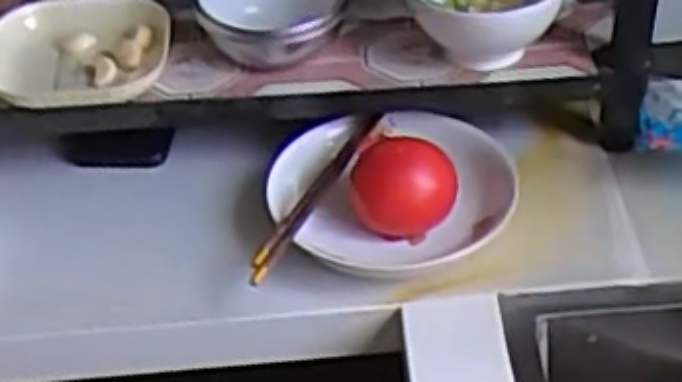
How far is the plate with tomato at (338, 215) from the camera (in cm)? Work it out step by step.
Opposite edges: (266, 209), (518, 181)
True size: about 19.1 cm
Size in pixels = sqrt((518 - 266)^2 + (209 - 181)^2) = 254 px
Focal length: about 1140 px
Depth = focal length * true size / size in pixels = 1140 * 19.1 / 254 = 85.7 cm
